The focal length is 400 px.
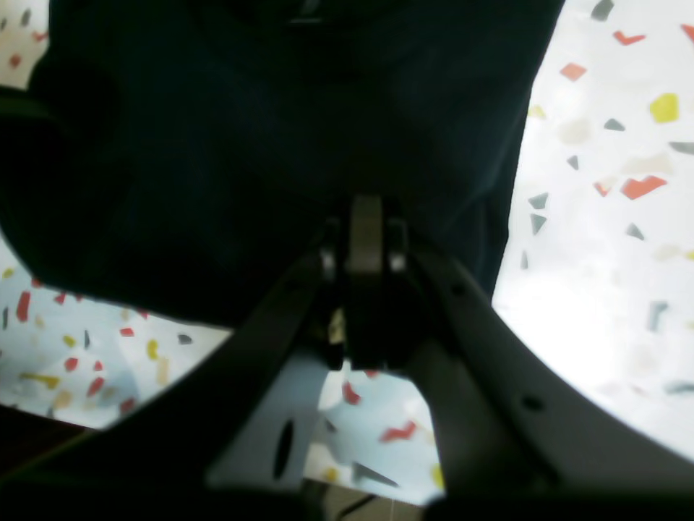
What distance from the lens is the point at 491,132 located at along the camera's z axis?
6.58 inches

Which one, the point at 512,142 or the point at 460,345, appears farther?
the point at 512,142

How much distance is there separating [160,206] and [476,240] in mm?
157

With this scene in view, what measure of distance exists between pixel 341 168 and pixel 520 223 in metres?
0.09

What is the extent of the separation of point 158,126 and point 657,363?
26.1cm

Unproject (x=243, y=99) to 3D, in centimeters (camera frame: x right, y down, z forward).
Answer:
(-4.9, -7.7, 19.3)

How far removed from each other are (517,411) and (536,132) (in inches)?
6.06

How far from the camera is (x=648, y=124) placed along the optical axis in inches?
6.23

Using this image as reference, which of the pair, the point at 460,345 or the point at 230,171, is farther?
the point at 230,171

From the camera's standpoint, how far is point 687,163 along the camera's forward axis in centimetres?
15.5

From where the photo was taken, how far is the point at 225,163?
0.650 feet

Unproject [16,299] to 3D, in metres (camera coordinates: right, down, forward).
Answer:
(-0.213, 0.025, 0.270)

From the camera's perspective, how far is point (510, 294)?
182 mm

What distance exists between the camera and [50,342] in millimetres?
263

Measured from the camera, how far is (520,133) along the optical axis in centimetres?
17.1

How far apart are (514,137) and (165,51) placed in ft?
0.57

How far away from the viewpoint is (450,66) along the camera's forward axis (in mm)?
170

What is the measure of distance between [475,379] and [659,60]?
0.581 ft

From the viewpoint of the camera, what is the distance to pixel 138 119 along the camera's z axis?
0.684 feet

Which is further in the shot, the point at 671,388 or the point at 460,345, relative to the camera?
the point at 671,388

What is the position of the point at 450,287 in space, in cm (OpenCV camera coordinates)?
(2.2, 0.6, 8.2)
